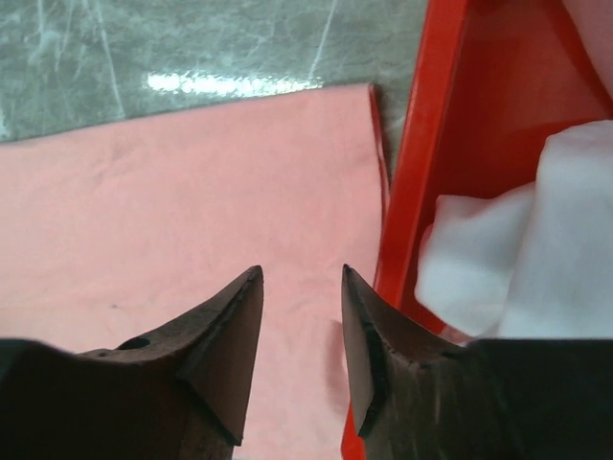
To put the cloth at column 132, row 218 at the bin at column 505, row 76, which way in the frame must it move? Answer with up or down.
Up.
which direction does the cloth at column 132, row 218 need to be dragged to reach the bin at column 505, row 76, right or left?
Right.
